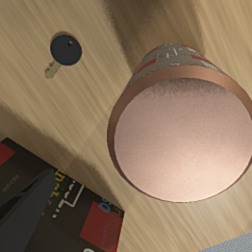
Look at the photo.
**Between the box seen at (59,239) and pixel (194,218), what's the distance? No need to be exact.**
146 mm

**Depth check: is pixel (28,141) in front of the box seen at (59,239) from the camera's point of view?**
no

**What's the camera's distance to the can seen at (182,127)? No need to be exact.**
91 mm

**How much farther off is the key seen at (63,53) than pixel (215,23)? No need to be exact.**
27 mm

